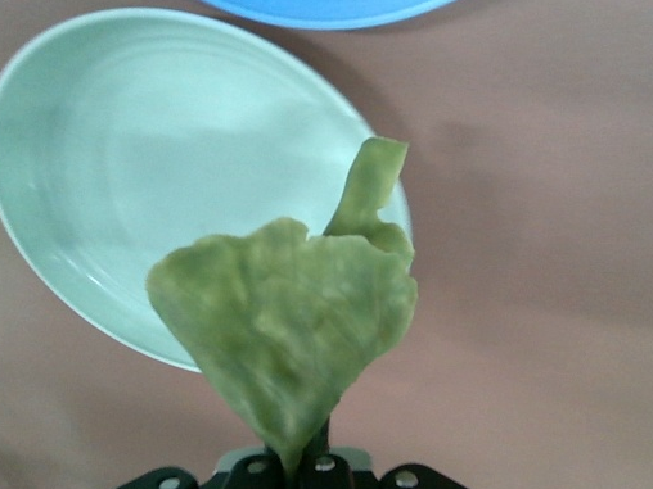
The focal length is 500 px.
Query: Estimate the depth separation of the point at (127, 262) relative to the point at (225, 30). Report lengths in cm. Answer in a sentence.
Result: In this image, the point at (127, 262) is behind the point at (225, 30) by roughly 10.2 centimeters.
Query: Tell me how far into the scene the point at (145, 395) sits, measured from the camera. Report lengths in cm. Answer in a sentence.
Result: Along the camera's viewing axis, the point at (145, 395) is 36.3 centimeters out.
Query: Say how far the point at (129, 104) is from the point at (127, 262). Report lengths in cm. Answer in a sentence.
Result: As the crow flies, the point at (129, 104) to the point at (127, 262) is 9.4 centimeters.
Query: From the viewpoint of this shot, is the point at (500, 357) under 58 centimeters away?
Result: yes
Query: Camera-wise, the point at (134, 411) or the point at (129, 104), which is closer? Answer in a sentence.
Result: Comparing the point at (134, 411) with the point at (129, 104), the nearer to the camera is the point at (129, 104).
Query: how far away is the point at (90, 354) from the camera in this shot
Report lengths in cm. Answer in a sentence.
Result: The point at (90, 354) is at a depth of 34.8 centimeters.
